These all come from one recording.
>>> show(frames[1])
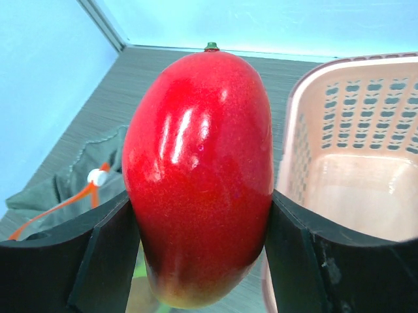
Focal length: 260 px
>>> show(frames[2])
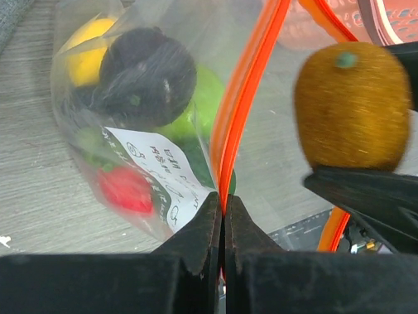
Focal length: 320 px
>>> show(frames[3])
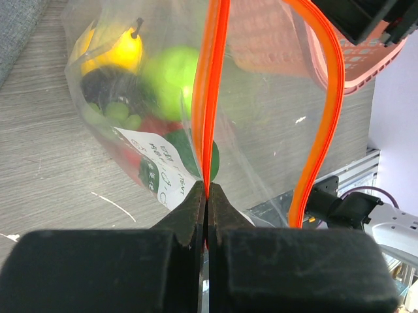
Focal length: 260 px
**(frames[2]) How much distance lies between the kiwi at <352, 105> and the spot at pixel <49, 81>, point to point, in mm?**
281 mm

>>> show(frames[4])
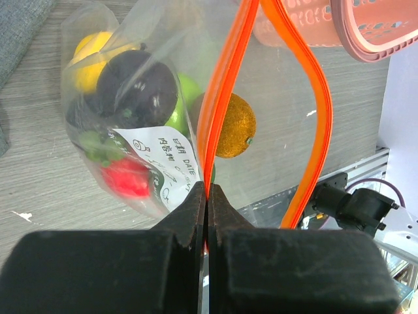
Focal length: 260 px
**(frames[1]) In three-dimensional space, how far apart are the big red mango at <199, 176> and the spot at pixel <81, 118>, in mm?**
697 mm

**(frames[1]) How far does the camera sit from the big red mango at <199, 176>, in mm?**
92 mm

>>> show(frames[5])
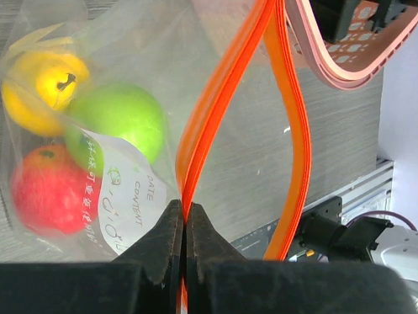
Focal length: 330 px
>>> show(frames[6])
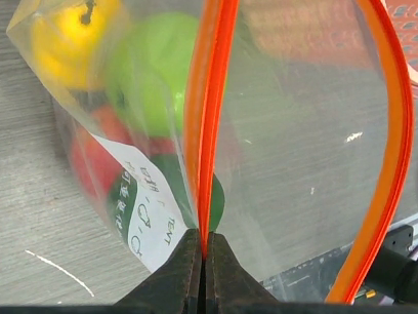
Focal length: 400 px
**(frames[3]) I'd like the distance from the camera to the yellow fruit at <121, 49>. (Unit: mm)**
228 mm

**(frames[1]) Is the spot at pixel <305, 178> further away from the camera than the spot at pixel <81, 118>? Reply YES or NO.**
NO

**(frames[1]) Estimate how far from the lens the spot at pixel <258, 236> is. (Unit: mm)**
112 mm

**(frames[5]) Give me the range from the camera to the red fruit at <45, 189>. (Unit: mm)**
272 mm

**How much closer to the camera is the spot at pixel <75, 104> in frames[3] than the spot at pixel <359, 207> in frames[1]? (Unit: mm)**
70 mm

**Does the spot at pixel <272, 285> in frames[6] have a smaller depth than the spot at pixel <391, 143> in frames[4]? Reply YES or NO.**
YES

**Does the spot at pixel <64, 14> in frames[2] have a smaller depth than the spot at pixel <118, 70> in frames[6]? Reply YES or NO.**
NO

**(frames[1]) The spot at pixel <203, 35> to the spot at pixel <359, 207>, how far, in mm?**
522 mm

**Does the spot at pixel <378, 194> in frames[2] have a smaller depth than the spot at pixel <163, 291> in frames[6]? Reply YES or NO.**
NO

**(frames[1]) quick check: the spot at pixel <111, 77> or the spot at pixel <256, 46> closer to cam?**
the spot at pixel <256, 46>

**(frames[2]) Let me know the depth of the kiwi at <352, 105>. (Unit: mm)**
114 mm

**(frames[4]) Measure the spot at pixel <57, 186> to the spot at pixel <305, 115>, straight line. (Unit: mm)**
443 mm

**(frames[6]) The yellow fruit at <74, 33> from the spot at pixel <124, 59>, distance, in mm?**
32 mm

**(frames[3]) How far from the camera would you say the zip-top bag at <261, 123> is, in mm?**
461 mm

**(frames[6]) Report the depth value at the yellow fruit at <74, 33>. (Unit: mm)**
242 mm

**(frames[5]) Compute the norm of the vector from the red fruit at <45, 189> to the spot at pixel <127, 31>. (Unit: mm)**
184 mm

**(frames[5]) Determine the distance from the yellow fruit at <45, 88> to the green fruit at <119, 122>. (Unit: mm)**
70 mm

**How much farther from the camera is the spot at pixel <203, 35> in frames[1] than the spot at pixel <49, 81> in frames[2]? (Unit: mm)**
335 mm

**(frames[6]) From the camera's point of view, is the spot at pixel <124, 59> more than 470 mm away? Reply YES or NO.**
NO

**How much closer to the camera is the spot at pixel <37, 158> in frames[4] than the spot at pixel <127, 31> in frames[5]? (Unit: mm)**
60 mm

